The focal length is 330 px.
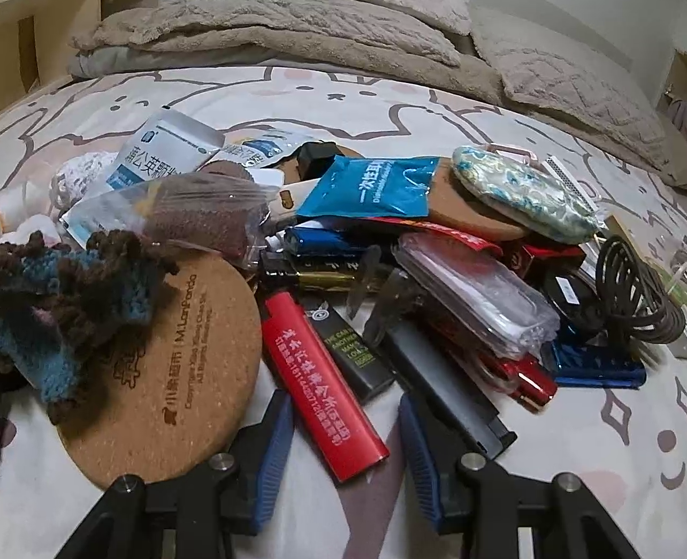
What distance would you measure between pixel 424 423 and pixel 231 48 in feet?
2.158

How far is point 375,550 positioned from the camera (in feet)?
0.250

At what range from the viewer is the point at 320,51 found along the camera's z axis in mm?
505

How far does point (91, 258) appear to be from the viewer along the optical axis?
0.074m

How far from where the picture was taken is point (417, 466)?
0.267ft

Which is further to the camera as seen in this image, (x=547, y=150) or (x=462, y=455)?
(x=547, y=150)

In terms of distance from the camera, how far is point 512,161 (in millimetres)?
183

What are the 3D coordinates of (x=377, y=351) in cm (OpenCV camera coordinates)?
(1.3, 2.8, 12.7)

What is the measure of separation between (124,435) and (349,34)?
676 millimetres

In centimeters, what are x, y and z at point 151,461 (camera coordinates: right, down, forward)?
(-5.7, 5.2, 7.4)

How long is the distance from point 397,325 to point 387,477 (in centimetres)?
5.9

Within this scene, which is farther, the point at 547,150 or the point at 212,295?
the point at 547,150

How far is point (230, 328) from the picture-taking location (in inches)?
3.94

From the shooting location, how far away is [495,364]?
11.3 cm

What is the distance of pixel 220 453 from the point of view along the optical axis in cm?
7.7

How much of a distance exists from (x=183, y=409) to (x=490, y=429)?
10.6cm

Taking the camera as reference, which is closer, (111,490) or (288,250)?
(111,490)
